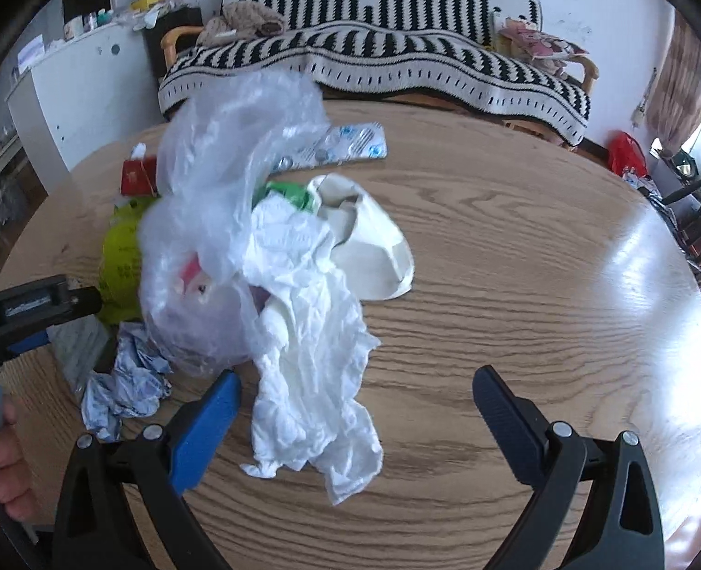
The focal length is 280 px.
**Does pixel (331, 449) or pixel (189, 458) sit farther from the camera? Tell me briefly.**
Between pixel (331, 449) and pixel (189, 458), the one lying at greater depth is pixel (331, 449).

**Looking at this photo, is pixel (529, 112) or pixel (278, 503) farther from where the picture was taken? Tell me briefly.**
When pixel (529, 112) and pixel (278, 503) are compared by camera distance, the farther is pixel (529, 112).

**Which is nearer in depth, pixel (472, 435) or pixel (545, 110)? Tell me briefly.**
Of pixel (472, 435) and pixel (545, 110), the lower depth value goes to pixel (472, 435).

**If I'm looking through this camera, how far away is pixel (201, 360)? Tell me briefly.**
The z-distance from the camera to pixel (201, 360) is 10.5 centimeters.

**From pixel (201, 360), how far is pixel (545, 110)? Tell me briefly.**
The estimated distance from pixel (545, 110) to pixel (201, 360) is 113.9 centimeters.

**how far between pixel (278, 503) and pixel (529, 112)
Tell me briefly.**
In the real scene, pixel (278, 503) and pixel (529, 112) are separated by 113.1 centimeters, point to point.

